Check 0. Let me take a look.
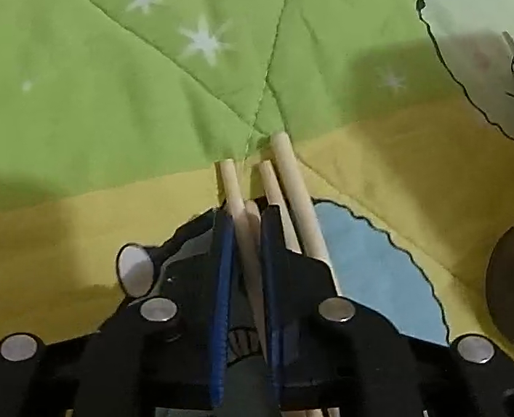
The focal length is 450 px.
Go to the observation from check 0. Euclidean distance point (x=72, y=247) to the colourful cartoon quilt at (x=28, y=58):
7cm
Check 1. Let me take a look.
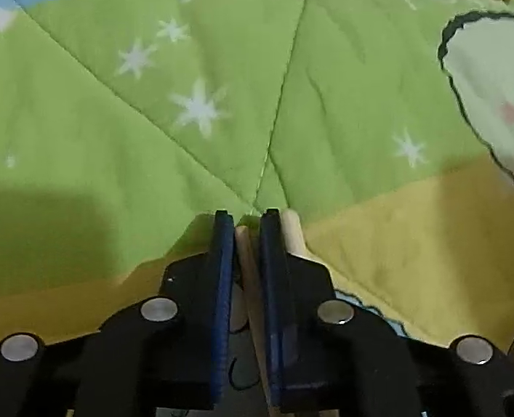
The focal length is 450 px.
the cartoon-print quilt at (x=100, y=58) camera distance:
15cm
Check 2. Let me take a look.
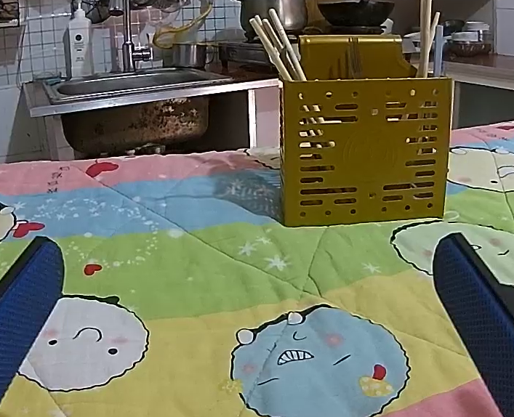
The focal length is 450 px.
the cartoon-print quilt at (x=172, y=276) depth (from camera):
32cm
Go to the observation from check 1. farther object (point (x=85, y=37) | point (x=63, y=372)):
Point (x=85, y=37)
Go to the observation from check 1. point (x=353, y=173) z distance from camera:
14cm
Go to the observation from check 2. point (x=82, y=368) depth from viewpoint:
23cm
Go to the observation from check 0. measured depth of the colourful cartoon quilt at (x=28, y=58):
14cm
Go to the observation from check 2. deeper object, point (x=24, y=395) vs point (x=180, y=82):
Point (x=180, y=82)
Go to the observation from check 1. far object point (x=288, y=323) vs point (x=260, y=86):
Point (x=260, y=86)
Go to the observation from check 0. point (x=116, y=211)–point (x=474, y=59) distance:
15cm
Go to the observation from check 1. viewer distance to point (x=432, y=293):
12cm
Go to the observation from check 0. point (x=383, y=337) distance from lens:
7cm
